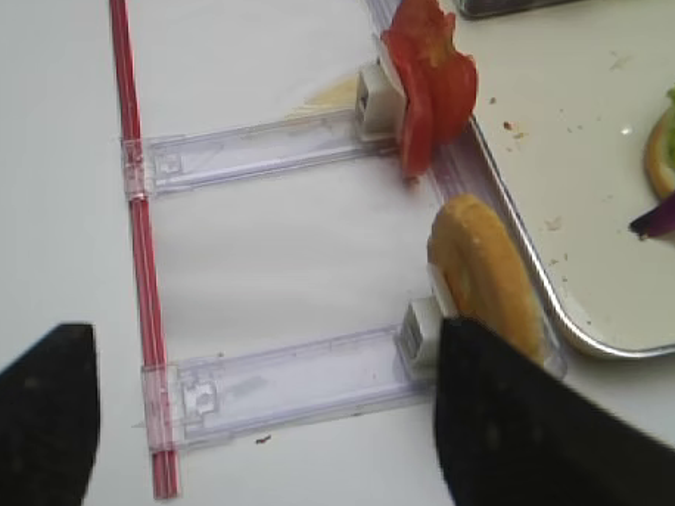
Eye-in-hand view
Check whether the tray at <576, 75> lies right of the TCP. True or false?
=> True.
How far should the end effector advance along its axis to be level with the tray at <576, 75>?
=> 317 millimeters.
